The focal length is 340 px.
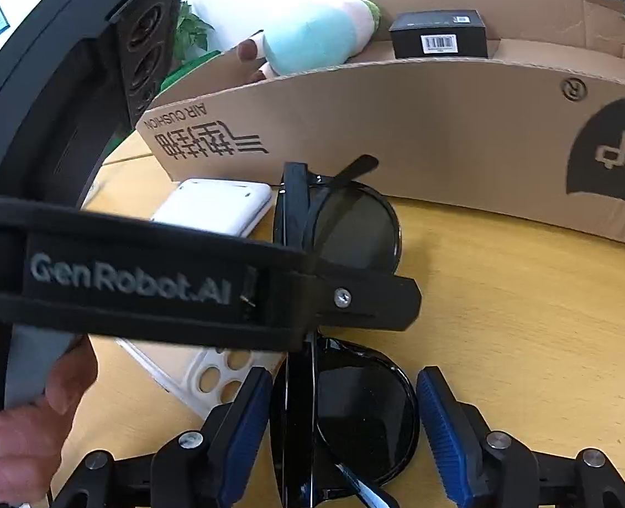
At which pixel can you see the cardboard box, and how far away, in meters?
[453,134], 0.133 meters

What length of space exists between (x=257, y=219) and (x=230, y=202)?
0.02 metres

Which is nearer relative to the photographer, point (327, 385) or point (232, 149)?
point (327, 385)

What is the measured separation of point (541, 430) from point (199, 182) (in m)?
0.26

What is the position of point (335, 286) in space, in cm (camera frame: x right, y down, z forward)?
(0.6, 0.9, 9.0)

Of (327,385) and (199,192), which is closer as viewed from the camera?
(327,385)

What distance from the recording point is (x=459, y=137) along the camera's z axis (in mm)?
133

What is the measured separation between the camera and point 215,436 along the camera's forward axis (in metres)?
0.08

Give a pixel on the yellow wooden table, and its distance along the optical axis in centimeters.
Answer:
[591,371], 9.4 centimeters

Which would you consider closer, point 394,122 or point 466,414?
point 466,414

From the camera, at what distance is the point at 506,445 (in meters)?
0.06

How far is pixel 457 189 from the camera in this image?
15.9 centimetres

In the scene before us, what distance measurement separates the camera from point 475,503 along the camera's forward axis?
5.3 centimetres

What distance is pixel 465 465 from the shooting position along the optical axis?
6.1 centimetres

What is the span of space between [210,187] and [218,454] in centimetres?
20.2

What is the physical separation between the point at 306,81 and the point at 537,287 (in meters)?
0.14

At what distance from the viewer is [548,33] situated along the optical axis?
277 mm

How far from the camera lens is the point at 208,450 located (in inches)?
2.79

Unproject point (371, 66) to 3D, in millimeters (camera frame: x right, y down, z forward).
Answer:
(23, -79, 126)
